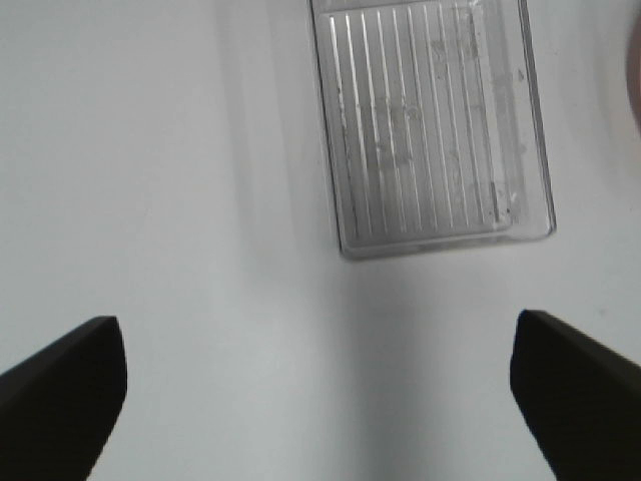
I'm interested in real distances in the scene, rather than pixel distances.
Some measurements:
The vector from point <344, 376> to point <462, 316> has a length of 9.3 cm.
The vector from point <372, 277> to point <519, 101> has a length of 16.2 cm.
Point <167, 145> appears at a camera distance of 34.8 cm.
